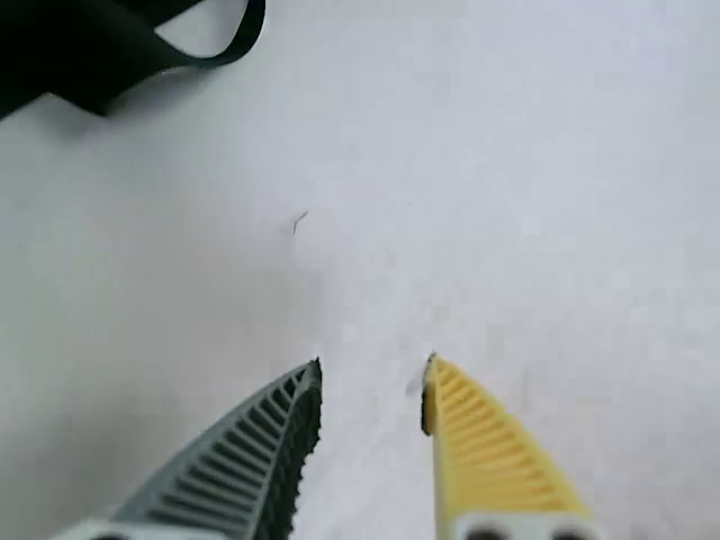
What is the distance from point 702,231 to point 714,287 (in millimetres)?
31

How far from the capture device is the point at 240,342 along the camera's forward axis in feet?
0.693

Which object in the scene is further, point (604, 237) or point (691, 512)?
point (604, 237)

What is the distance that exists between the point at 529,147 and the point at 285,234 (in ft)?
0.451

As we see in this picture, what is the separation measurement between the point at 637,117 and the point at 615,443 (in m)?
0.180

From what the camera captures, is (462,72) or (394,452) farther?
(462,72)

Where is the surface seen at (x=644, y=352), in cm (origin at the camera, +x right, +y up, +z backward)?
(12.8, -3.7, -22.9)

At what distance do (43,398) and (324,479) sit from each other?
112 mm

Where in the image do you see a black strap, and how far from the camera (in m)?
(135,44), 0.224 m

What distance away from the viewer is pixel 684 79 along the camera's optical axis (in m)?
0.300

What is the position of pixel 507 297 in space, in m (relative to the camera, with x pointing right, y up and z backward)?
(0.068, -0.012, -0.232)

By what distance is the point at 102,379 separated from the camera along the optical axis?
20.0 centimetres

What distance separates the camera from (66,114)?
0.245 m

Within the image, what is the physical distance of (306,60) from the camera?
0.903ft

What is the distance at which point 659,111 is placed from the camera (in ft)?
0.943

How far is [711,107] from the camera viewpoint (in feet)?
0.961

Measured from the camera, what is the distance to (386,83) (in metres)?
0.275
